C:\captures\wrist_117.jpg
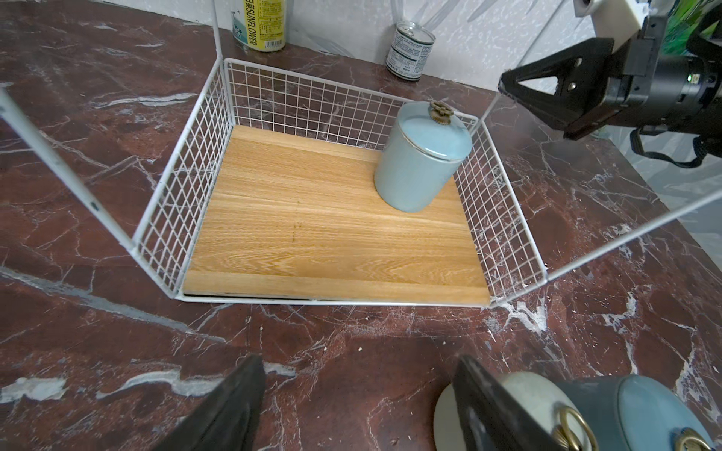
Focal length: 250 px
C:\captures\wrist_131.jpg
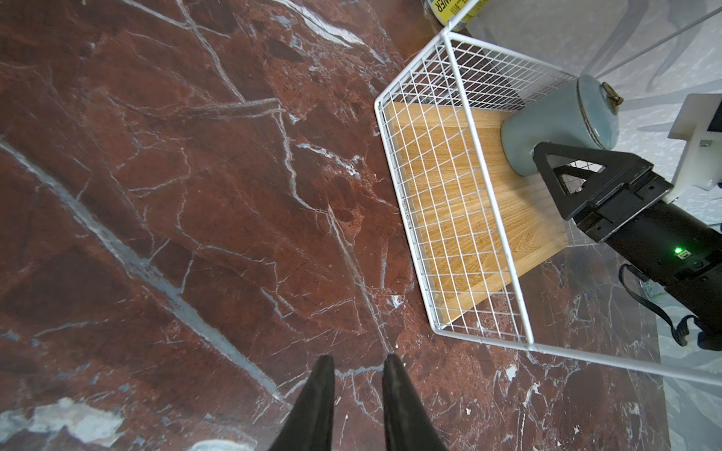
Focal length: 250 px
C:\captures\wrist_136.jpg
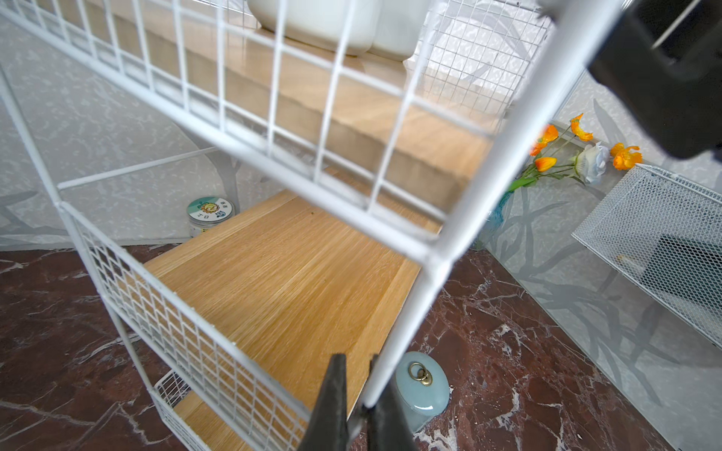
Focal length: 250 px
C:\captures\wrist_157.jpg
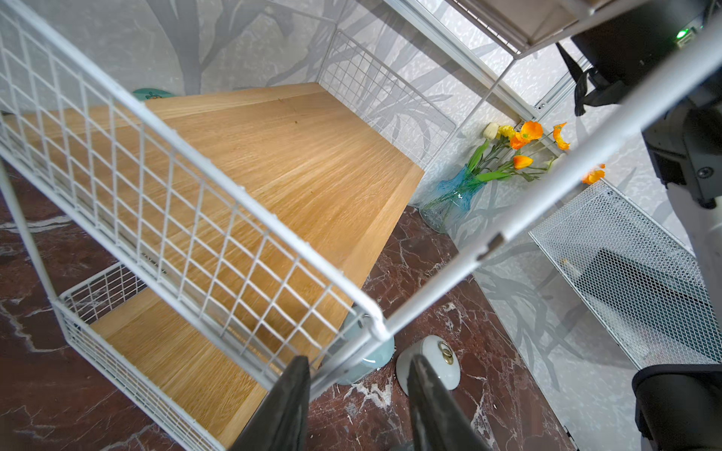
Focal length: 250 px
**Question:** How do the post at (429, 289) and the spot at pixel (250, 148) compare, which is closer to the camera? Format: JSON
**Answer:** {"result": "post at (429, 289)"}

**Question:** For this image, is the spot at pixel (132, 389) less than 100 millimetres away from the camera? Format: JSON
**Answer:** {"result": false}

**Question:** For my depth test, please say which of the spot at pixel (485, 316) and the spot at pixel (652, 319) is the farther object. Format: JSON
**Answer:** {"result": "spot at pixel (485, 316)"}

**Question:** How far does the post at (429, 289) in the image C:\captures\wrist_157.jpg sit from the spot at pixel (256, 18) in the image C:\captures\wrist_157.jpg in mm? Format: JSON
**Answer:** {"result_mm": 507}

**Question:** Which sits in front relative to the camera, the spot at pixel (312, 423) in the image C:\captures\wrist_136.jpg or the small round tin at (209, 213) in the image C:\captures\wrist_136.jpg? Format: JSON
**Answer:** {"result": "spot at pixel (312, 423) in the image C:\\captures\\wrist_136.jpg"}

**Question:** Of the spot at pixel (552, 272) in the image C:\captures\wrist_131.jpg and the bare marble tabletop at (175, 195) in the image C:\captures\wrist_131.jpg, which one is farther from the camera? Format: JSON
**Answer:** {"result": "spot at pixel (552, 272) in the image C:\\captures\\wrist_131.jpg"}

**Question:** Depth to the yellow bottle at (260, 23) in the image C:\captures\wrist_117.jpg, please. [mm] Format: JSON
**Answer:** {"result_mm": 375}

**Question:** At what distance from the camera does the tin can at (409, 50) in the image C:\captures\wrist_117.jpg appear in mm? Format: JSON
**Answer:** {"result_mm": 443}

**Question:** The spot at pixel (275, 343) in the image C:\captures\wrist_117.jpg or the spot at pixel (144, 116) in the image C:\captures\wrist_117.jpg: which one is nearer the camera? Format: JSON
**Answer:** {"result": "spot at pixel (275, 343) in the image C:\\captures\\wrist_117.jpg"}

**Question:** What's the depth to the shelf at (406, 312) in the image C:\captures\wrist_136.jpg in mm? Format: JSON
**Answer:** {"result_mm": 62}

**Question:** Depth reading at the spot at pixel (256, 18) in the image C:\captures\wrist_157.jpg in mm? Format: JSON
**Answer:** {"result_mm": 405}

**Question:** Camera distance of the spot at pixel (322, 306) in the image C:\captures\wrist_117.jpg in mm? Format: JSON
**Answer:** {"result_mm": 232}

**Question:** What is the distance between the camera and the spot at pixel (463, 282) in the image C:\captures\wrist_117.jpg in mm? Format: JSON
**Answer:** {"result_mm": 274}

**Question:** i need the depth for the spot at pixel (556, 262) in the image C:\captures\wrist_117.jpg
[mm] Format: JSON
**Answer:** {"result_mm": 343}

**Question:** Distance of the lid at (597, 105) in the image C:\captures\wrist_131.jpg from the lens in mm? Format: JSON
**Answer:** {"result_mm": 251}

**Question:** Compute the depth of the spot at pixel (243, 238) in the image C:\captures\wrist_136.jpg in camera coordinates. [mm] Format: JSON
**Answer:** {"result_mm": 258}

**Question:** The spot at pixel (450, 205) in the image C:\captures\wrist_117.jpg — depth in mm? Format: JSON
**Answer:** {"result_mm": 327}

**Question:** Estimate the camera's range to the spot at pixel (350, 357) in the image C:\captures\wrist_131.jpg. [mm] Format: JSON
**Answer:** {"result_mm": 180}

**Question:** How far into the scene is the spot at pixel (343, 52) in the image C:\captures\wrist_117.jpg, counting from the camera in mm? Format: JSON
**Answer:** {"result_mm": 493}

